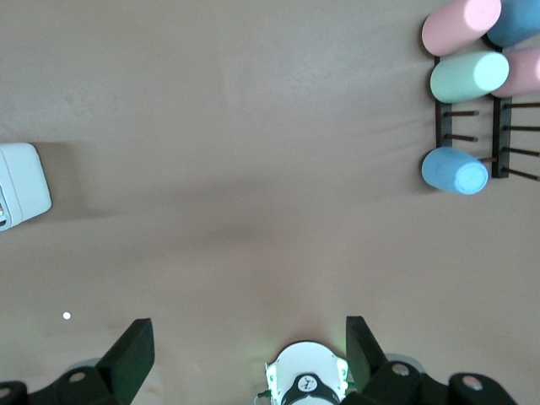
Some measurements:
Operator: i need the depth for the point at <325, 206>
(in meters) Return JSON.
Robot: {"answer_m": 0.658}
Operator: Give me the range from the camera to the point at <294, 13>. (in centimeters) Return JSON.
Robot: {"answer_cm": 57.0}
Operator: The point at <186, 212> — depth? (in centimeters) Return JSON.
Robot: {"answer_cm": 67.0}
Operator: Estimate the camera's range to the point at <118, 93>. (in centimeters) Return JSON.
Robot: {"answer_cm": 61.4}
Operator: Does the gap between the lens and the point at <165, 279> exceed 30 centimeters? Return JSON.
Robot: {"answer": true}
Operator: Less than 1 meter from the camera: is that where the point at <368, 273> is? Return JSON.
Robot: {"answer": true}
